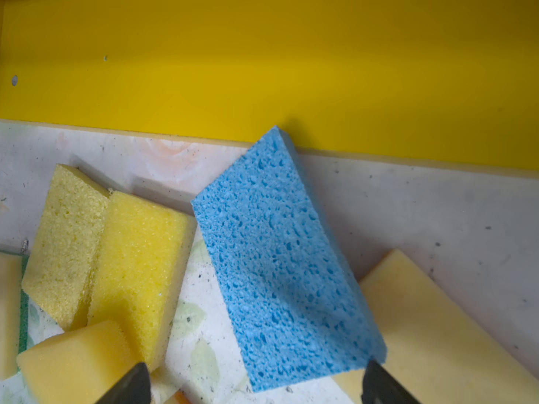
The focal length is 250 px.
Need depth of the blue sponge at (x=305, y=329) from the camera.
0.125 meters.
What's the along-axis gap between the gripper tips and the yellow sponge at (x=57, y=275)?
0.124 meters.
Estimate the left/right move needed to align the gripper with the blue sponge at (x=305, y=329).
Right by 0.026 meters.
